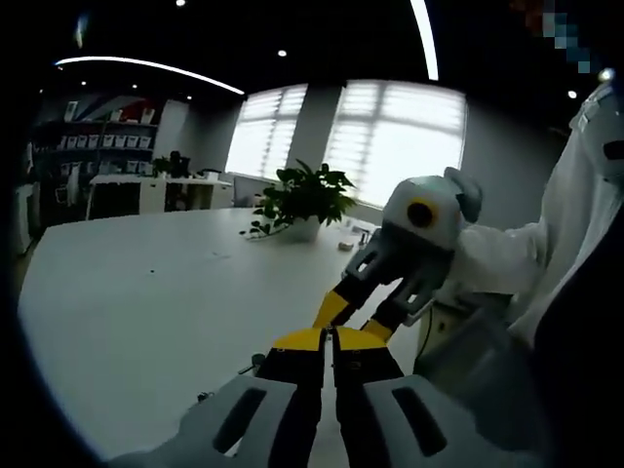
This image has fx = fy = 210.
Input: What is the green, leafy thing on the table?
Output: A potted plant
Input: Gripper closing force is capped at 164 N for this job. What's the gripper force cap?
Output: 164 N
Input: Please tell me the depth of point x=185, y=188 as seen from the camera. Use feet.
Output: 10.7 feet
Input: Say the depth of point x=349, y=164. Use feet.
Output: 8.6 feet
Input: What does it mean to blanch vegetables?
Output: Boil briefly, then chill in ice water
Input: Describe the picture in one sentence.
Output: A wide-angle wrist view shows grey and black grippers with yellow tips over a large white table, with a leafy plant, bright windows and shelves in the background.
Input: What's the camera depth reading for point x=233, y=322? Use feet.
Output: 1.1 feet
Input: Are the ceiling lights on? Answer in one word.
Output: Yes
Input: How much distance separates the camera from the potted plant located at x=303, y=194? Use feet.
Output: 2.9 feet
